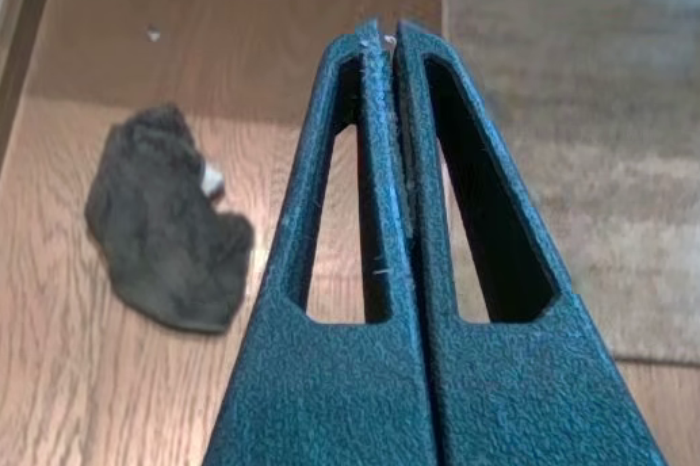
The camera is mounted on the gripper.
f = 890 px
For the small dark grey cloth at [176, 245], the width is 9.8 cm.
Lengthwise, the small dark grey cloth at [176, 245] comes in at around 18.7 cm.
